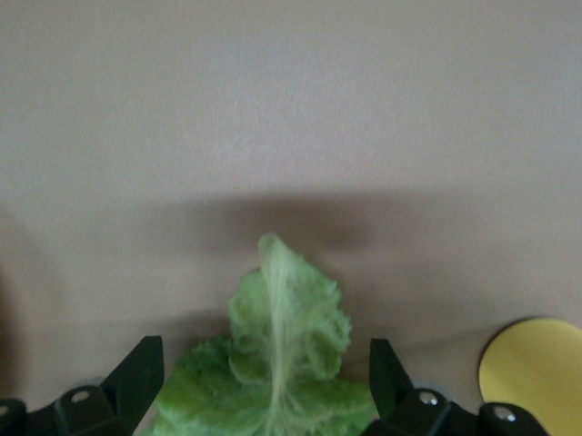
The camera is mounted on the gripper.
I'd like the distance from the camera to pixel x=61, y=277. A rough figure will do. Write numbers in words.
Eighteen centimetres.
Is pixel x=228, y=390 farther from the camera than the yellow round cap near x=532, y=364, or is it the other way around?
Pixel x=228, y=390.
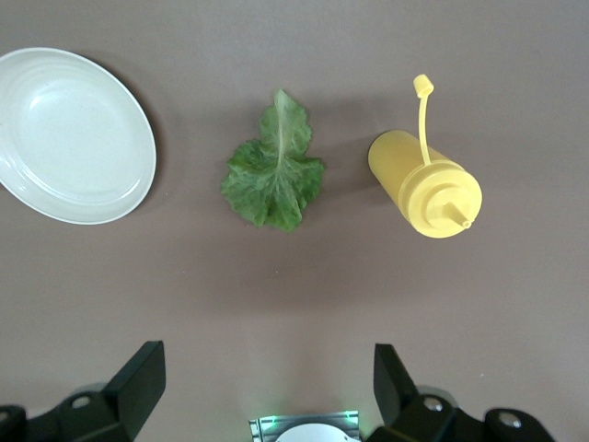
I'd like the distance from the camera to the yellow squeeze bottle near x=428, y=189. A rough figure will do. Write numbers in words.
Twenty-nine centimetres.
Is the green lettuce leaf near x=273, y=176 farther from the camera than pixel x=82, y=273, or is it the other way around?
Pixel x=82, y=273.
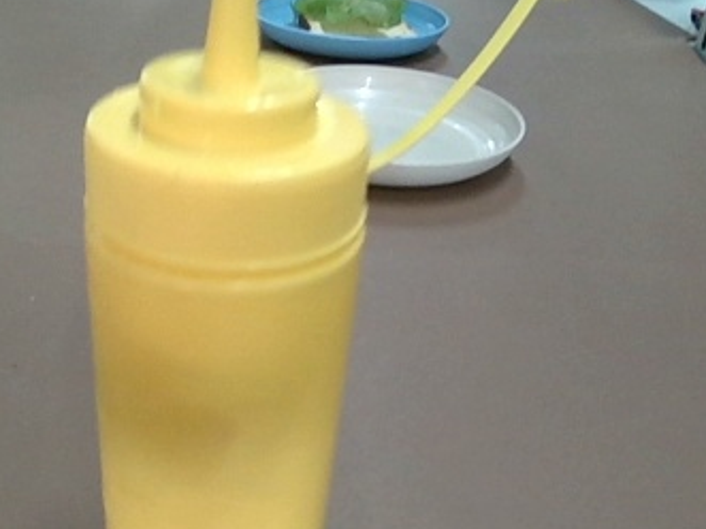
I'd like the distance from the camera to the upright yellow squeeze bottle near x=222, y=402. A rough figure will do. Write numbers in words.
Seventeen centimetres.
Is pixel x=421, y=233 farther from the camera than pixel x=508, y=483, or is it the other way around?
Pixel x=421, y=233.
